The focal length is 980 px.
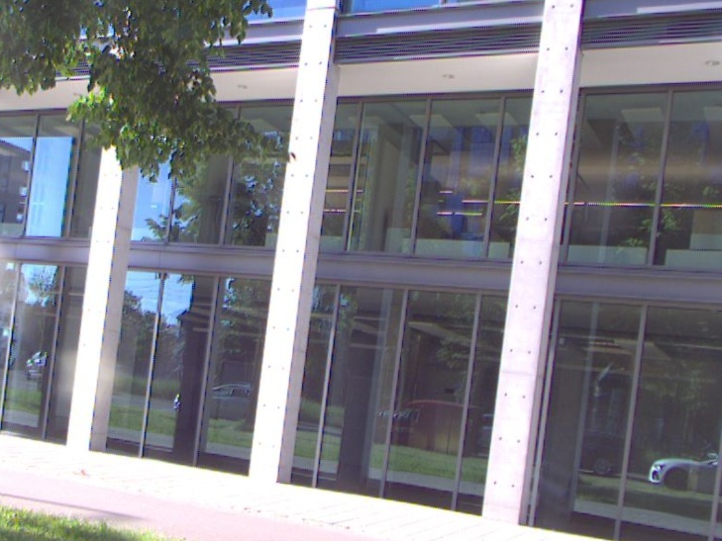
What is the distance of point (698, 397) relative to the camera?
49.5 ft

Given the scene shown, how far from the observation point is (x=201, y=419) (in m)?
18.0

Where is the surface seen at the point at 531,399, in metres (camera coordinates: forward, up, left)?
(13.95, -1.73, -2.30)

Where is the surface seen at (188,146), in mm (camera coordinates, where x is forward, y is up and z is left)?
(6035, 731, 1068)

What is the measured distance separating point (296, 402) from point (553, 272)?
434cm

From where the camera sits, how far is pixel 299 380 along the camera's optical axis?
15.7 meters

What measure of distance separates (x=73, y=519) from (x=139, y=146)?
4.17 m

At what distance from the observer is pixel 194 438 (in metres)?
19.9

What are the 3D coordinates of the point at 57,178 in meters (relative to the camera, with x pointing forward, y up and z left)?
(21.40, 2.01, 6.76)

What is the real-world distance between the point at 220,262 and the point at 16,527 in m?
10.0

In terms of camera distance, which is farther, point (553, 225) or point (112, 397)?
point (112, 397)

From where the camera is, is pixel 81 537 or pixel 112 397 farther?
pixel 112 397

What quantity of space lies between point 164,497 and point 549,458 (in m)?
7.61

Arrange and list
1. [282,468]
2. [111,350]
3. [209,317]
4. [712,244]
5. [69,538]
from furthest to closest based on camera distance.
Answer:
[712,244] > [209,317] > [111,350] > [282,468] > [69,538]

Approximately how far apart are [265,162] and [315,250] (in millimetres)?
9745

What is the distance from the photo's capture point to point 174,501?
39.0ft

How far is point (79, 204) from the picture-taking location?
21.9 m

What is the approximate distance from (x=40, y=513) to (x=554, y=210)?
821 cm

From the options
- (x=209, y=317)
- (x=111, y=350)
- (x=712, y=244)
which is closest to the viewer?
(x=111, y=350)

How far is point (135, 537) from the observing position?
842cm

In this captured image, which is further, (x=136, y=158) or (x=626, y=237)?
(x=626, y=237)

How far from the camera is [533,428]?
14.0m

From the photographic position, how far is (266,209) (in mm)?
34304
